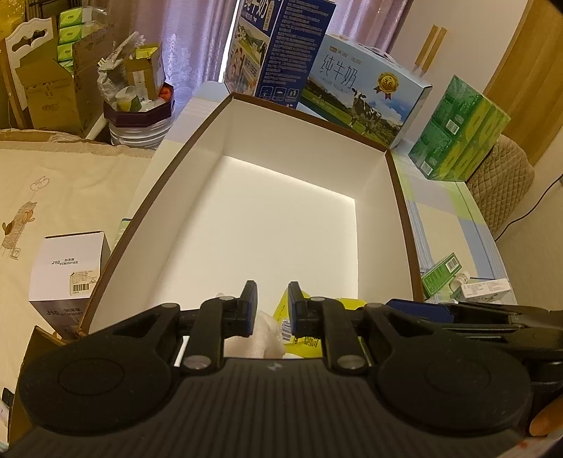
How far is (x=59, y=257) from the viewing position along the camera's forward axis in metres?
0.308

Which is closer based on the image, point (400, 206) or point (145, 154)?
point (400, 206)

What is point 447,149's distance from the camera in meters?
0.509

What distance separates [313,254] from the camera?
1.138 ft

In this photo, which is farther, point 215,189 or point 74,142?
point 74,142

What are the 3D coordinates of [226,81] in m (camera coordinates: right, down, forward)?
(-0.122, -0.353, 0.581)

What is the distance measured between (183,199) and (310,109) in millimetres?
464

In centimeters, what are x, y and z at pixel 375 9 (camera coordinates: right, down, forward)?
(51.5, -109.1, 93.7)

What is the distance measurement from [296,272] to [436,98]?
90.1 cm

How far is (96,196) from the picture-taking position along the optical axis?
2.000 feet

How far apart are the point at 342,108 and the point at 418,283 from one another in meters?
0.475

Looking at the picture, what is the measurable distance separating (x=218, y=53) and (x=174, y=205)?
133.7 centimetres

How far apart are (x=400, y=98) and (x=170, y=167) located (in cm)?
47.4

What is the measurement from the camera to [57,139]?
69.5cm

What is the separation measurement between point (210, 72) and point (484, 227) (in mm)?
1500

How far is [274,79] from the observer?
41.1 centimetres

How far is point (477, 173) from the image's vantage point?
2.234 feet

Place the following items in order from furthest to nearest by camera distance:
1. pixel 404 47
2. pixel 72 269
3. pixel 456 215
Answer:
pixel 404 47, pixel 456 215, pixel 72 269

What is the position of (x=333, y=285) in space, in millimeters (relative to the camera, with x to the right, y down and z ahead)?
(74, 80, 324)

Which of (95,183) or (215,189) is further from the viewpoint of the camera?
(95,183)

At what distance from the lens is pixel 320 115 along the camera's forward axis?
0.609 m

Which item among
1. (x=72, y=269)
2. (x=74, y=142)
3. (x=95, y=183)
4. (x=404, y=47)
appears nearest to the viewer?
(x=72, y=269)

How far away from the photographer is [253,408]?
0.045 meters
